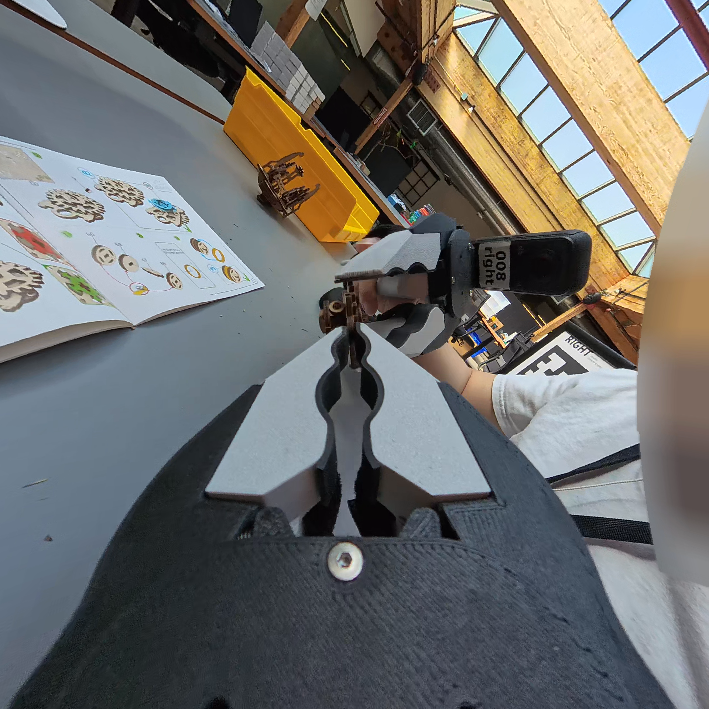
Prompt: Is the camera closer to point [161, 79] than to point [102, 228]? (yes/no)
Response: no

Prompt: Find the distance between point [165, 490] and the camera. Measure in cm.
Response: 6.5 cm

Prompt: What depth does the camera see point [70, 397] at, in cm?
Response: 13.2 cm

